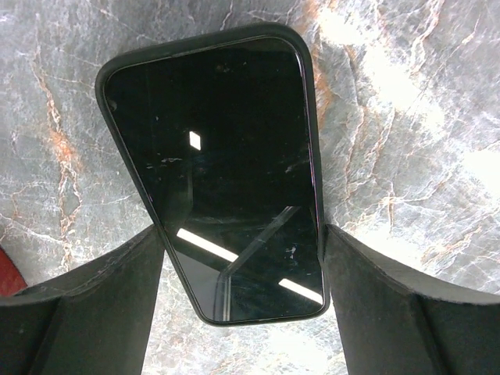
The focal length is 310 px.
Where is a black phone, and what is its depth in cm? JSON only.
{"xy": [208, 113], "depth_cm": 11.4}
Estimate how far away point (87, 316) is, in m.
0.074
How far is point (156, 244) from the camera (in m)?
0.131
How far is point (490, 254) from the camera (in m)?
0.152
